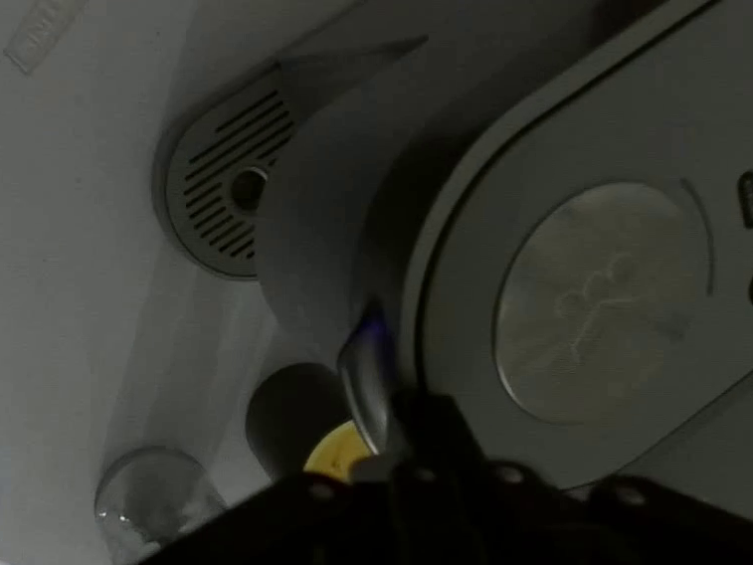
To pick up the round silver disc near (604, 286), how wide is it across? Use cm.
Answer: About 6 cm
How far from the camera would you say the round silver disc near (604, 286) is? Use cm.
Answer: About 19 cm
